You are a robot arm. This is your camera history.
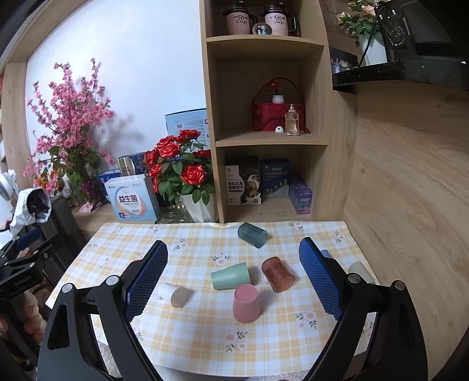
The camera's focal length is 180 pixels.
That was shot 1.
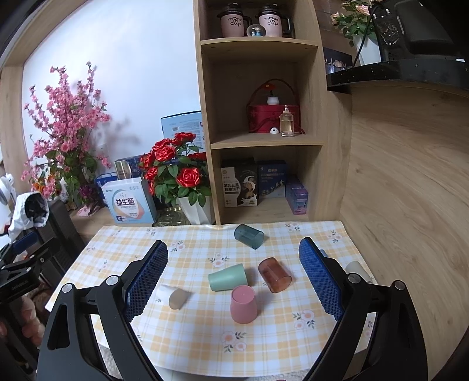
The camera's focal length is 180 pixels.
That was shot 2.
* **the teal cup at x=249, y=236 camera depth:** 62 cm
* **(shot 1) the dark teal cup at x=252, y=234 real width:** 7 cm
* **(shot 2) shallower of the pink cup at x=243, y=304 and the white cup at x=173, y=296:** the pink cup
